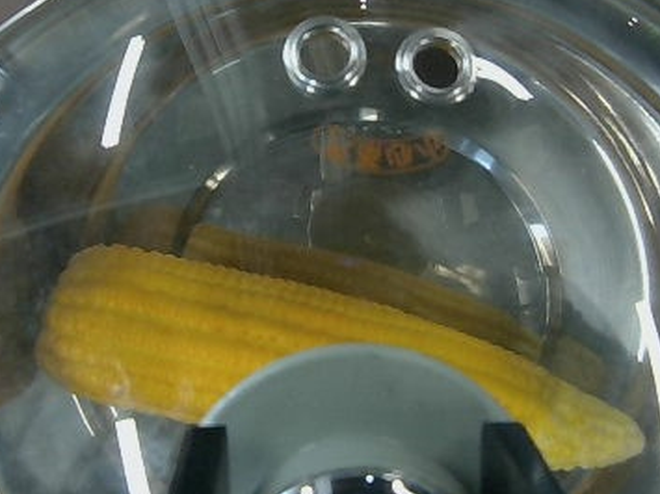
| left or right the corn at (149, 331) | left |
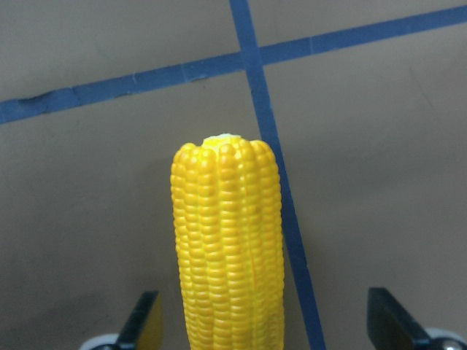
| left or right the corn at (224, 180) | left |
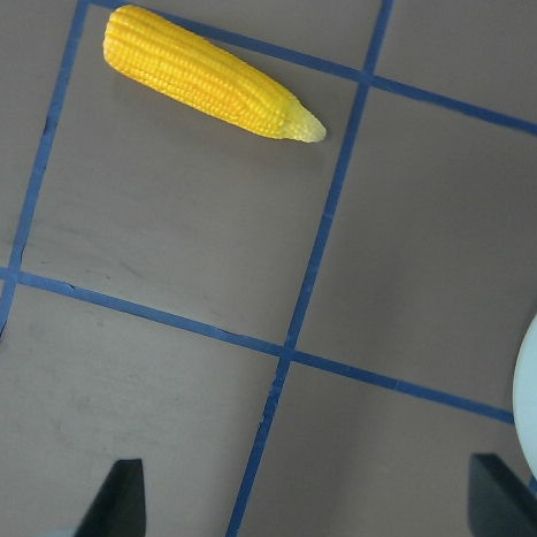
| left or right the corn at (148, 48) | left |
